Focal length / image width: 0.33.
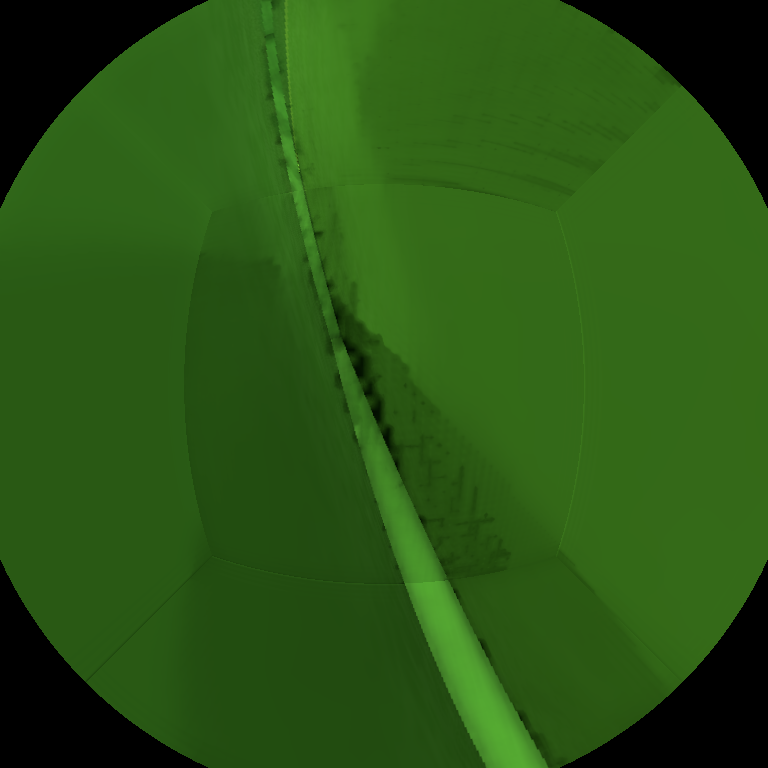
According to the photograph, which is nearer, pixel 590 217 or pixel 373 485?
pixel 590 217

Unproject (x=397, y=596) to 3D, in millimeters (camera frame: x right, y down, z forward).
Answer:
(13, 207, 187)

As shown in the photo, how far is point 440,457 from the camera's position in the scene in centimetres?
20.5

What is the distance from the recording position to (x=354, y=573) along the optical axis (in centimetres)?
8.5

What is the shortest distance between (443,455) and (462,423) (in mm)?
65

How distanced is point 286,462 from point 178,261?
0.056 metres

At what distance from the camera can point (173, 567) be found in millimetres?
14

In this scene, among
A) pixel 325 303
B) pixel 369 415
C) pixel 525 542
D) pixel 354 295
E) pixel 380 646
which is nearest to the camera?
pixel 380 646

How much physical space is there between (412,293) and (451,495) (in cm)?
16.8

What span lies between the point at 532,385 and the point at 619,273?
4.6 cm

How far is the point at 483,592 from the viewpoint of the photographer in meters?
0.174

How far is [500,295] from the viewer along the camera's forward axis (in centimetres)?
7.4

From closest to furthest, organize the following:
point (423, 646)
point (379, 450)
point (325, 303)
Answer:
point (423, 646)
point (379, 450)
point (325, 303)

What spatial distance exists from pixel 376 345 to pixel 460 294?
26.0 centimetres

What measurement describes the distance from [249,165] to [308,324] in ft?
0.631

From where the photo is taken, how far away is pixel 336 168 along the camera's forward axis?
0.747 ft

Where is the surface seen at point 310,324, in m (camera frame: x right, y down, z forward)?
(-0.093, -0.075, 0.307)

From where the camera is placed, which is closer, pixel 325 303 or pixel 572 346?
pixel 572 346

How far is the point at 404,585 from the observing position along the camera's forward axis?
34.8cm

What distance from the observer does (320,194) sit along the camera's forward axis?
0.459m

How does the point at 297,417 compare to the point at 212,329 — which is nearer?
the point at 212,329

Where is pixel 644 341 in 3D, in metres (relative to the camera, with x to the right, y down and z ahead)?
(0.051, -0.008, 0.030)

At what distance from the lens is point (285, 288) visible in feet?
0.530
